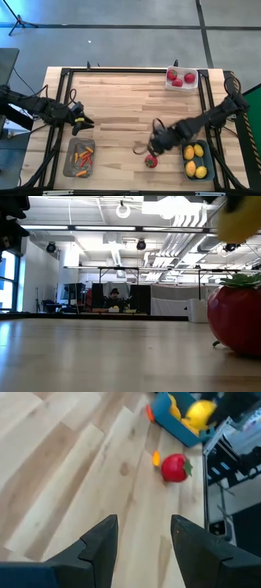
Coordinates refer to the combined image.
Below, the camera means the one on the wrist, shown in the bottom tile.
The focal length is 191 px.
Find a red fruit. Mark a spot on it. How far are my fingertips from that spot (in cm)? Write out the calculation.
Where the fingertips would meet: pixel (147, 524), depth ≈ 11.0 cm
Red fruit: pixel (176, 468), depth ≈ 41.8 cm
Forward = object depth - fingertip depth = 41.8 - 11.0 = 30.8 cm
Right of the fingertips ≈ 9.2 cm
Down from the fingertips ≈ -7.0 cm
Distance = √(forward² + right² + down²) = √(30.8² + 9.2² + (-7.0)²) = 32.9 cm
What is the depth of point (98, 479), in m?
0.34
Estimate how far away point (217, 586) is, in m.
0.06
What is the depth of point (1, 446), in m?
0.27
